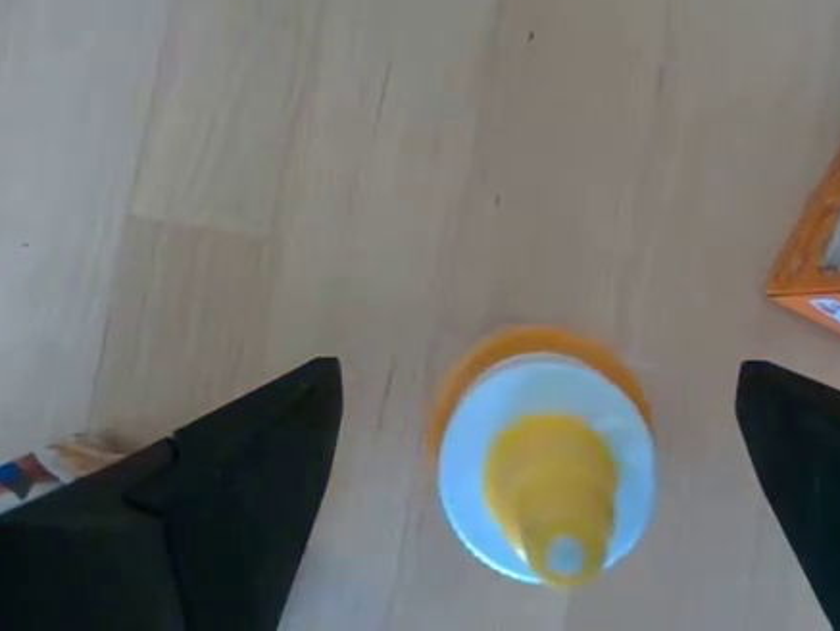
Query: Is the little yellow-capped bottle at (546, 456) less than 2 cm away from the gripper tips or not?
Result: Nope
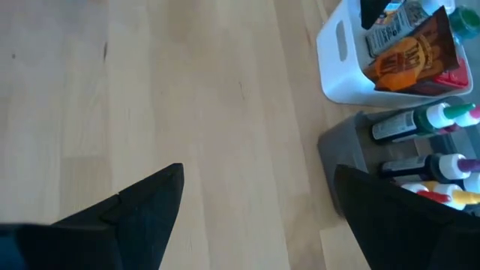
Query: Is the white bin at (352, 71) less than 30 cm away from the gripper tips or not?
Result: Yep
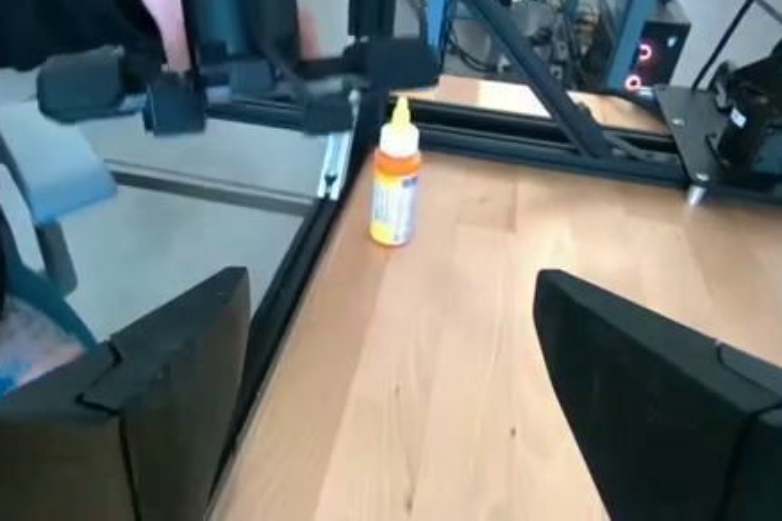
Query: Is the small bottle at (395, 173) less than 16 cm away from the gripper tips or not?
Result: Nope
